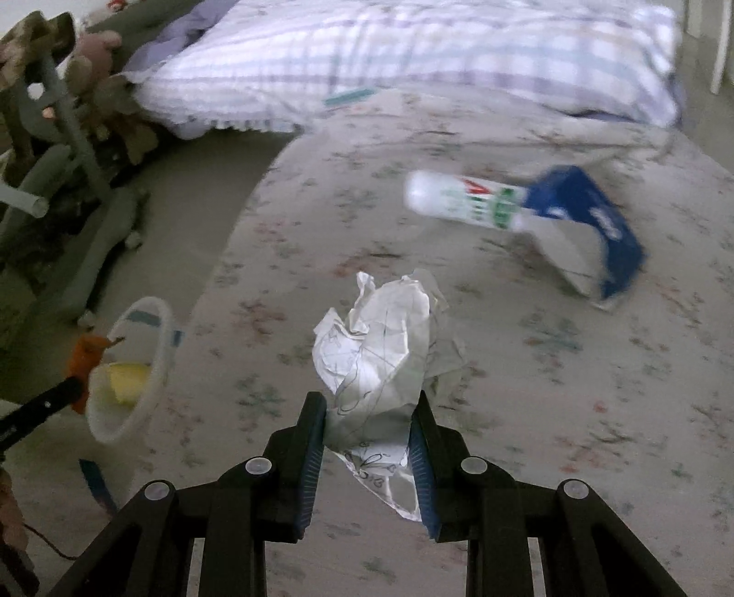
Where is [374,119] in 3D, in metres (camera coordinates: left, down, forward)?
(-0.012, -0.194, 0.278)

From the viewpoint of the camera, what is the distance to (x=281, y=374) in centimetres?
21.1

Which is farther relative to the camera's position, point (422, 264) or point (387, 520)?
point (422, 264)

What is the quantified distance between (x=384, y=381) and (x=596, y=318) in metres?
0.176

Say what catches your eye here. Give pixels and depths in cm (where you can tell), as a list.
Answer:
- peel (84, 356)
- white bottle (463, 205): 19.7 cm
- bin (160, 322)
- crumpled white paper (383, 349): 10.3 cm
- blue packet (592, 221): 15.6 cm

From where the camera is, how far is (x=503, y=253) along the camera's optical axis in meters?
0.208

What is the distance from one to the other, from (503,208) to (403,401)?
15.5cm

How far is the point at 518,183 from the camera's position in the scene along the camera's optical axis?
227 millimetres

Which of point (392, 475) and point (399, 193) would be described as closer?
point (392, 475)

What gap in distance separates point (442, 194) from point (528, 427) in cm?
16.5

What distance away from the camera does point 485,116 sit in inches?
9.12

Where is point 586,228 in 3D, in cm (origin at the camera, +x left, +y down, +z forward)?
(-14.9, -5.0, 15.7)

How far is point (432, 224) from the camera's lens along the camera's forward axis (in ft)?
0.756

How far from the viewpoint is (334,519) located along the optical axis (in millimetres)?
160

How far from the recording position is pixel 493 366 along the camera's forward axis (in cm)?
17.7

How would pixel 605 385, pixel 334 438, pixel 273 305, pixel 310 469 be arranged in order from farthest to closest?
pixel 273 305
pixel 605 385
pixel 334 438
pixel 310 469

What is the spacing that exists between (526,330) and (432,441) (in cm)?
13.6

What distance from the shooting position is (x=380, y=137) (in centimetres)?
27.4
